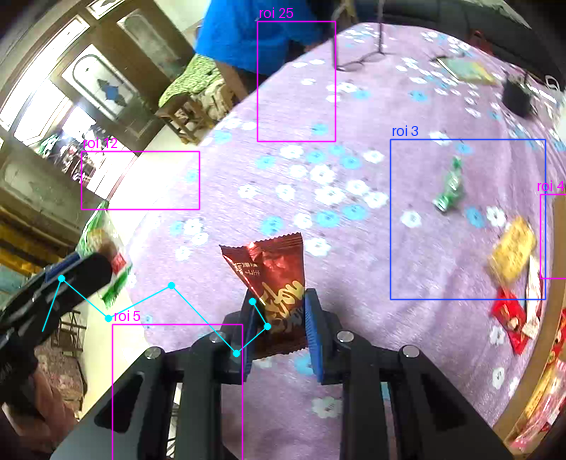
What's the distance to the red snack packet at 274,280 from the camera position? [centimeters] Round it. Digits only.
11
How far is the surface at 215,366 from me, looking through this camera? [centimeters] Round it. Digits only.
6
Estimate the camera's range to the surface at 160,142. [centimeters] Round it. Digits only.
222
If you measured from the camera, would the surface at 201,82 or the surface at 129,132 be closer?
surface at 201,82
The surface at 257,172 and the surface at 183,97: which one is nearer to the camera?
surface at 257,172
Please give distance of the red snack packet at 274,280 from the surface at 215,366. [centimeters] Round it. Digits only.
6
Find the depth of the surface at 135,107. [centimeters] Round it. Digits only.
203
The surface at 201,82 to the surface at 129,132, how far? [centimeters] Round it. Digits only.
160
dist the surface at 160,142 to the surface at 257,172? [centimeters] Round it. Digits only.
269
